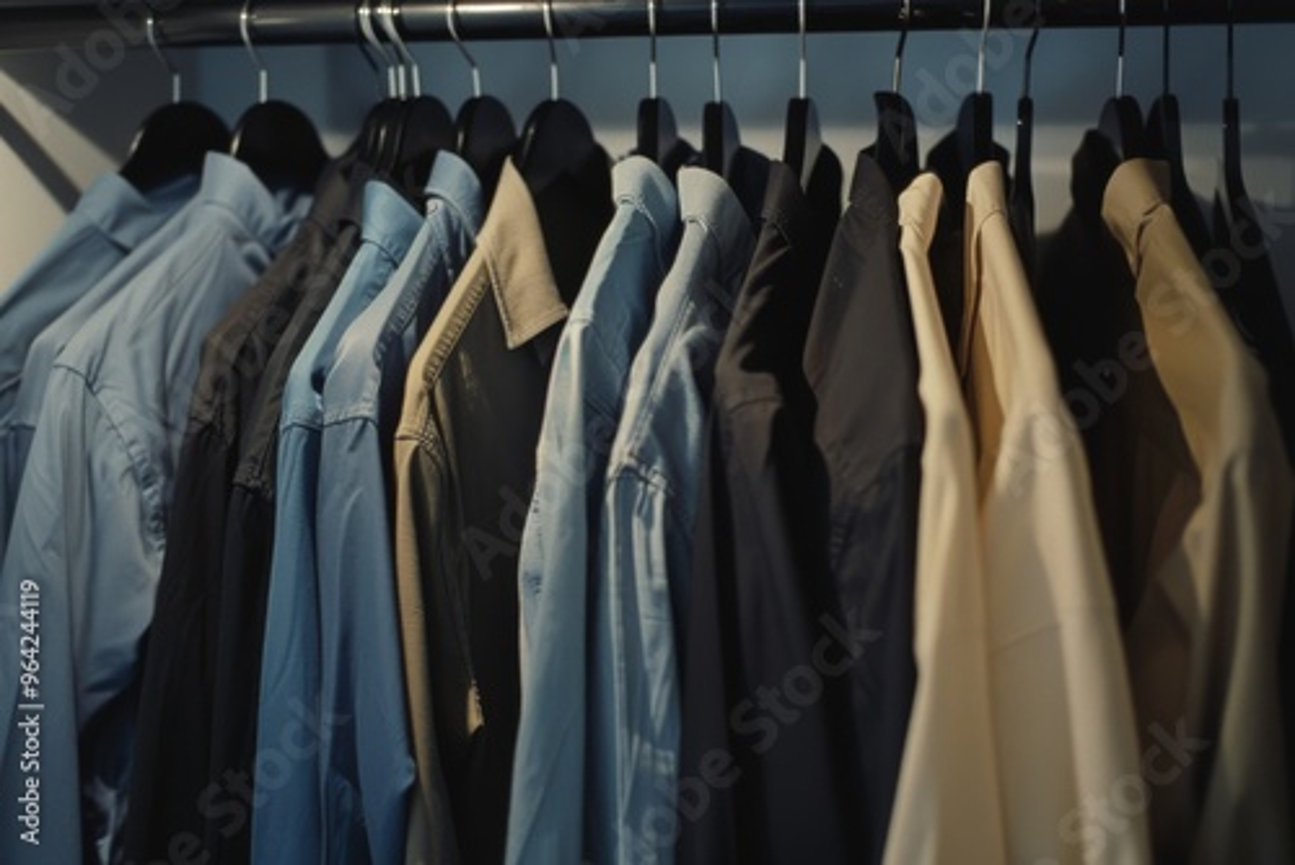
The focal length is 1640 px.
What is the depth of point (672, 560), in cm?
81.3
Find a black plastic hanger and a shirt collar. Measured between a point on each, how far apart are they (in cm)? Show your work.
Black plastic hanger: at (172, 135), depth ~ 100.2 cm
Shirt collar: at (519, 262), depth ~ 87.0 cm
Difference across the image ~ 24.0 cm
Depth difference = 100.2 - 87.0 = 13.2 cm
Total distance = sqrt(difference across the image**2 + depth difference**2) = sqrt(24.0**2 + 13.2**2) = 27.4 cm
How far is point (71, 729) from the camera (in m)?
0.852
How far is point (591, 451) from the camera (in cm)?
81.6
